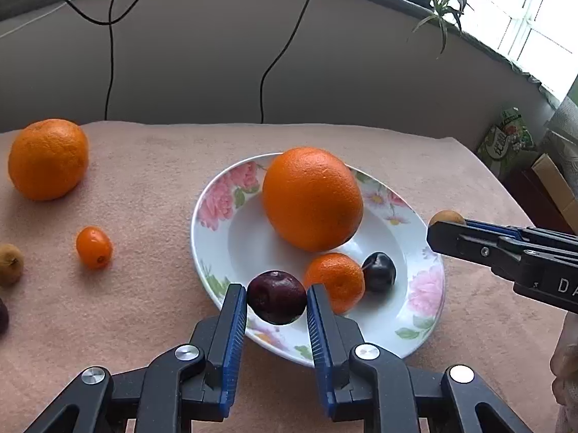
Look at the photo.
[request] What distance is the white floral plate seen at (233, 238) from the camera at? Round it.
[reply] 20 centimetres.
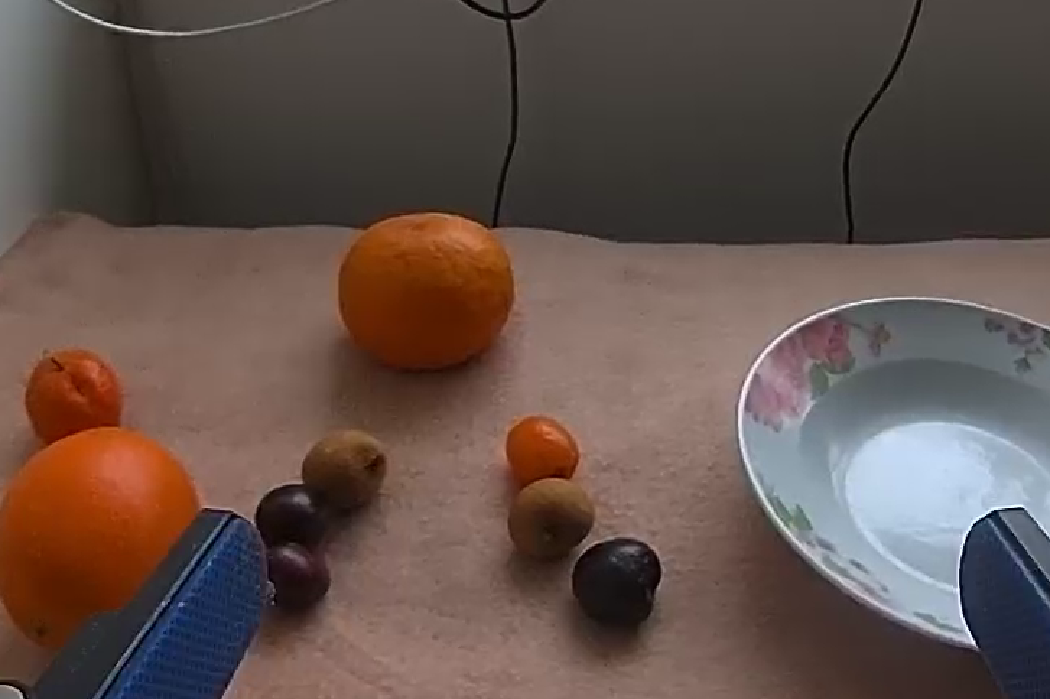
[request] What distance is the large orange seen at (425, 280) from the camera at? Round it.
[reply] 33 centimetres.
